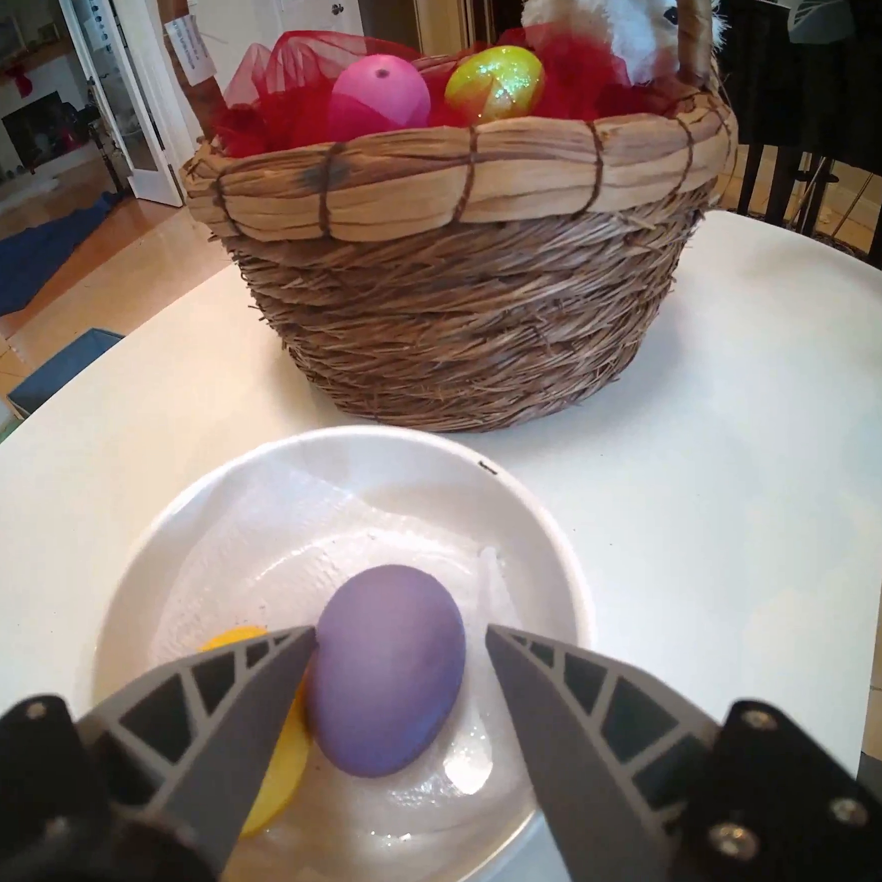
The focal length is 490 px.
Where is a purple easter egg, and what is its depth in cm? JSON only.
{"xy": [389, 683], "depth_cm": 10.9}
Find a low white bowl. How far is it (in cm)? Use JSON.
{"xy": [524, 530], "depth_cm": 14.2}
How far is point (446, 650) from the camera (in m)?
0.120
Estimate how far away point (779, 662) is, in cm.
14.8
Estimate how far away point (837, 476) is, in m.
0.187
